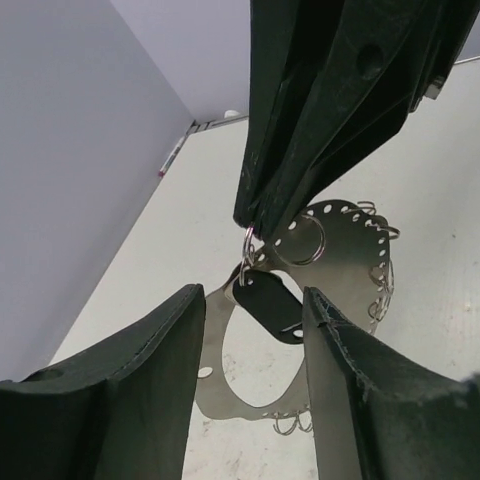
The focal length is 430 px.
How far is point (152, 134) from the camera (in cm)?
94.3
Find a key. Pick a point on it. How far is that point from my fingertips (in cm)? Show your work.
Where the fingertips would meet: at (251, 294), depth ≈ 14.9 cm
Key: at (270, 305), depth ≈ 18.3 cm
Ahead = object depth - fingertip depth = 18.3 - 14.9 = 3.4 cm
Right of the fingertips ≈ 0.7 cm
Down from the fingertips ≈ 0.8 cm
Distance = sqrt(ahead^2 + right^2 + down^2) = sqrt(3.4^2 + 0.7^2 + 0.8^2) = 3.6 cm
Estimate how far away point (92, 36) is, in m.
0.819
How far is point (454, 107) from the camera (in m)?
0.608
